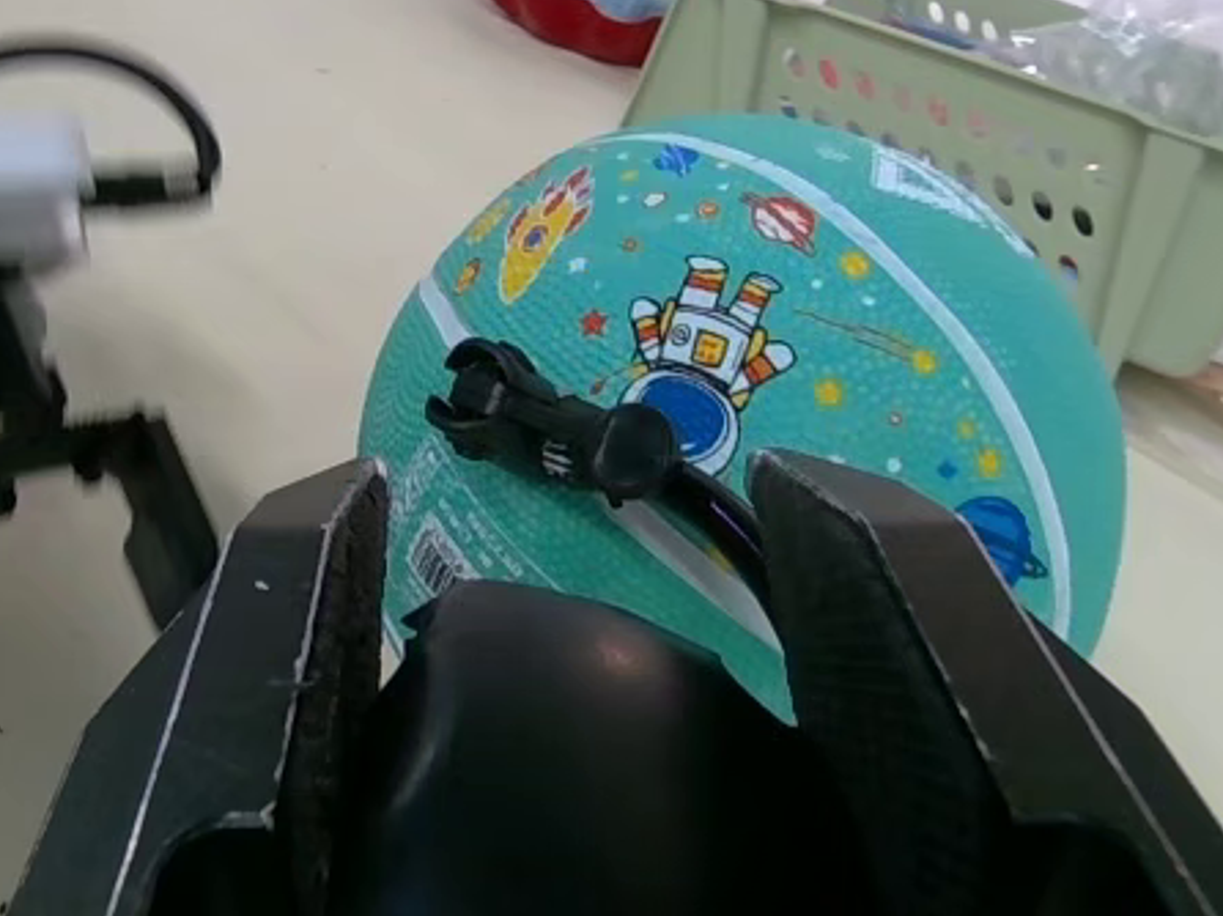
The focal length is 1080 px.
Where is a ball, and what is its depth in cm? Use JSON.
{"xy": [771, 281], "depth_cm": 19.0}
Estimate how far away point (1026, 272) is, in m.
0.205
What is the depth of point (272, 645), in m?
0.068
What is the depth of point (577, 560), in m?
0.178
